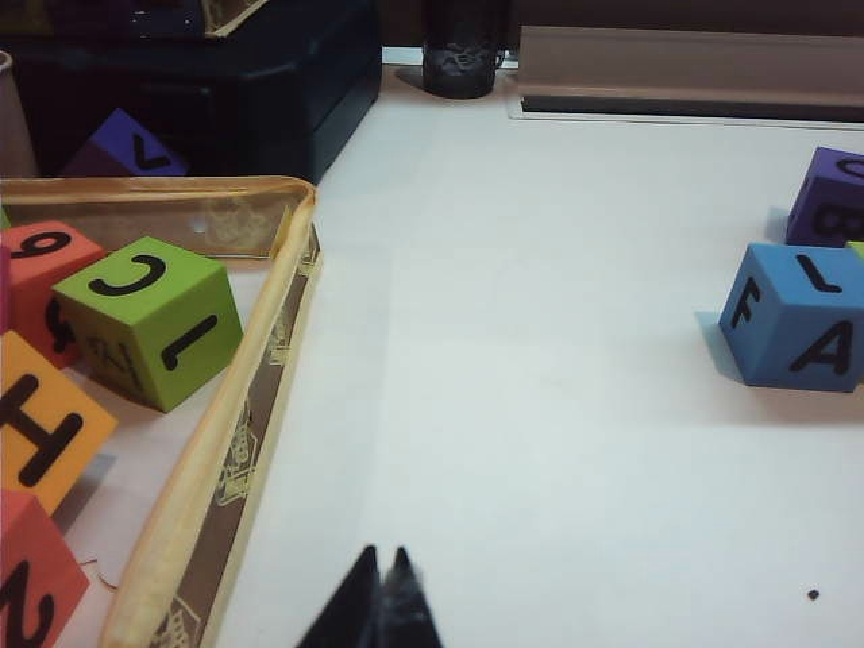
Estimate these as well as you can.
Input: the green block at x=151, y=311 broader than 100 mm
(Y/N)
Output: N.
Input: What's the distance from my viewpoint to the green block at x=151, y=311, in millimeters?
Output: ~249 mm.
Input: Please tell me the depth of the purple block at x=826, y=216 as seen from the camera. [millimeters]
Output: ~378 mm.
